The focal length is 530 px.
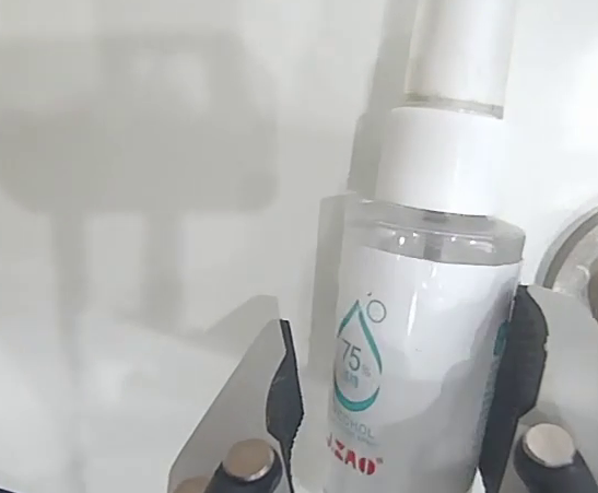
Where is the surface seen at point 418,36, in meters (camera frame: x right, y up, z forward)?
(0.021, 0.037, 0.096)

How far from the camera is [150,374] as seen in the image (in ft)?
0.521

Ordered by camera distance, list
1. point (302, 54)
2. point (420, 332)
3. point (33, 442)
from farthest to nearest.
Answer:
point (33, 442), point (302, 54), point (420, 332)

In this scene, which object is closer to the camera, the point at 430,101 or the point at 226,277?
the point at 430,101

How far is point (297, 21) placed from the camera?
13.2cm

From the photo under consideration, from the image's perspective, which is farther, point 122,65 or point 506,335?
point 122,65

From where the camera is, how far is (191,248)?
0.148 meters

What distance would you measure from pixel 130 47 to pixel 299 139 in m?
0.045

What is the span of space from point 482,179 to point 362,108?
0.049 m

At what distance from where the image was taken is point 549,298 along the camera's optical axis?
0.304 ft

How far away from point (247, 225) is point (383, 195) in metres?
0.056

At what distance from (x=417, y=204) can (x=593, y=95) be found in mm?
61

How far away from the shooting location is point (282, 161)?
0.454ft

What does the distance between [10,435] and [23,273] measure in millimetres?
55

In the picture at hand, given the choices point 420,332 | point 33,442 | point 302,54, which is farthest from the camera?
point 33,442

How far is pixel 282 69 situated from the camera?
13.4cm

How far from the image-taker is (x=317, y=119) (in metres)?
0.135

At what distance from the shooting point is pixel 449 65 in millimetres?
92

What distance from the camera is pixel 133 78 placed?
0.143 metres

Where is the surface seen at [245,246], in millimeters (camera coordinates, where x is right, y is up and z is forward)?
(-14, 0, 145)

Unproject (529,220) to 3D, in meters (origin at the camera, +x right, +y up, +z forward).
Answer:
(0.056, 0.007, 0.126)

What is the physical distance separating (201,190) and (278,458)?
80 mm

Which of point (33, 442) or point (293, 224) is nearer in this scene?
point (293, 224)
